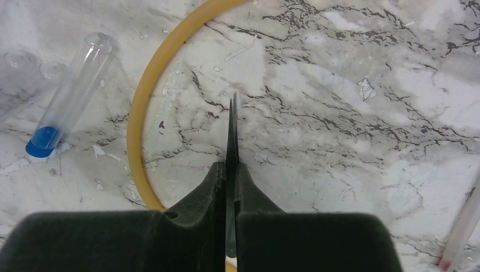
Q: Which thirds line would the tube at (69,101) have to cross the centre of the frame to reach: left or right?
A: right
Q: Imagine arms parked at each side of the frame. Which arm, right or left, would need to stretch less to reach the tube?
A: left
